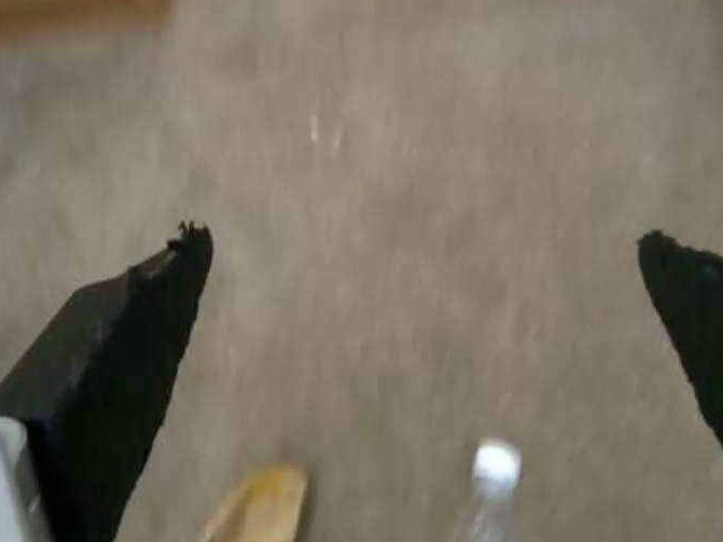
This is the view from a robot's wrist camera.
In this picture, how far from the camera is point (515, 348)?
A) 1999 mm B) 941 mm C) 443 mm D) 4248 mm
C)
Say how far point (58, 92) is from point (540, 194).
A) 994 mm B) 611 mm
B)
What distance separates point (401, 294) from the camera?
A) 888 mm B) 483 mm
B)
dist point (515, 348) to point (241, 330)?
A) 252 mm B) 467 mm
A)
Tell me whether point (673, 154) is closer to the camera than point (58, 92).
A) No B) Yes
B)
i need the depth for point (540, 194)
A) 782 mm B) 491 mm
B)
